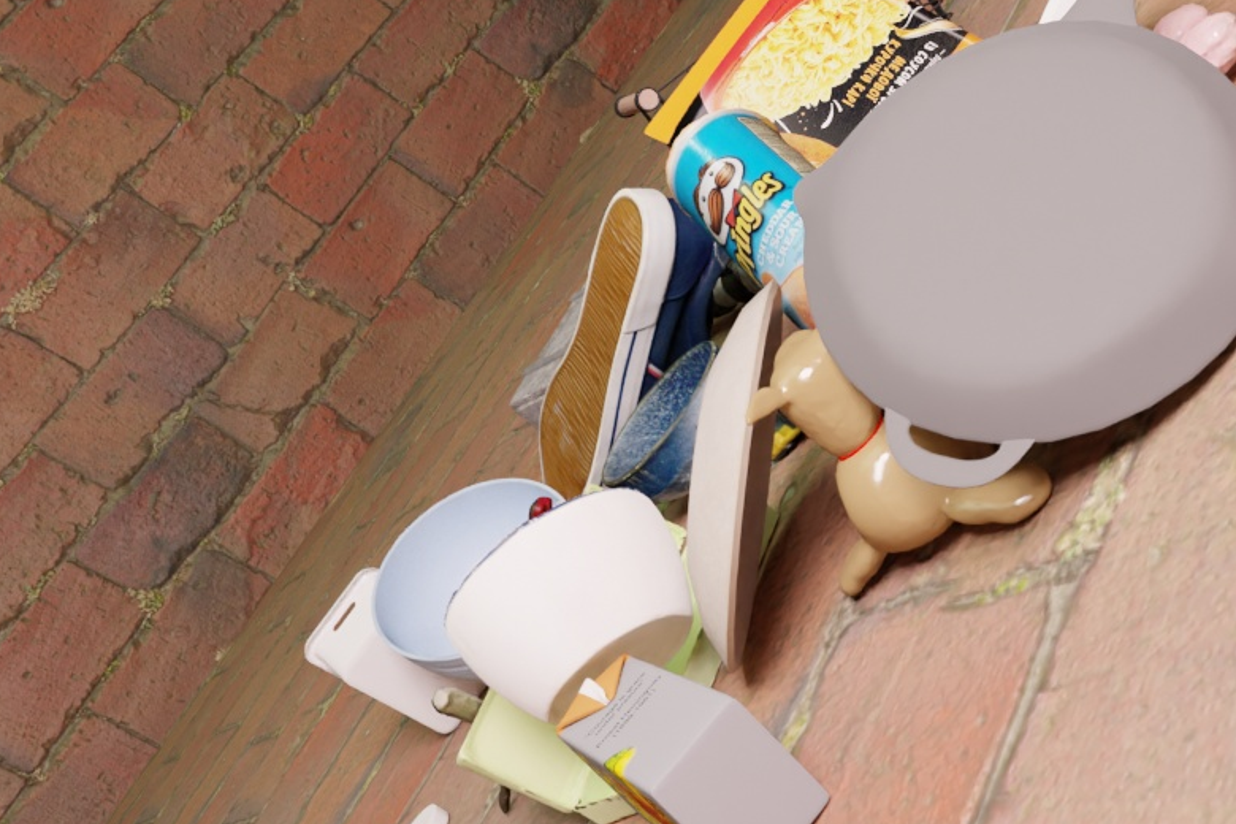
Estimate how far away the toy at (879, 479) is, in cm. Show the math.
Opposite edges: (777, 351), (1038, 511)
Real size ≈ 13.3 cm
Apparent size = sqrt((1038 - 777)^2 + (511 - 351)^2) = 306 px
Focal length ≈ 1450 px
Distance from the camera = focal length * real size / apparent size = 1450 * 13.3 / 306 = 63.0 cm
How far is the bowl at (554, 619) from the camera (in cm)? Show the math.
Opposite edges: (463, 661), (678, 547)
Real size ≈ 11.6 cm
Apparent size = sqrt((678 - 463)^2 + (661 - 547)^2) = 243 px
Distance from the camera = focal length * real size / apparent size = 1450 * 11.6 / 243 = 69.2 cm
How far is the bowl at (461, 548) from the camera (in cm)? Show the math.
Opposite edges: (521, 478), (426, 669)
Real size ≈ 14.8 cm
Apparent size = sqrt((521 - 426)^2 + (669 - 478)^2) = 213 px
Distance from the camera = focal length * real size / apparent size = 1450 * 14.8 / 213 = 100.8 cm
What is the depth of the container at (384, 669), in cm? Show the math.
Opposite edges: (338, 596), (450, 734)
Real size ≈ 12.9 cm
Apparent size = sqrt((450 - 338)^2 + (734 - 596)^2) = 178 px
Distance from the camera = focal length * real size / apparent size = 1450 * 12.9 / 178 = 105.1 cm
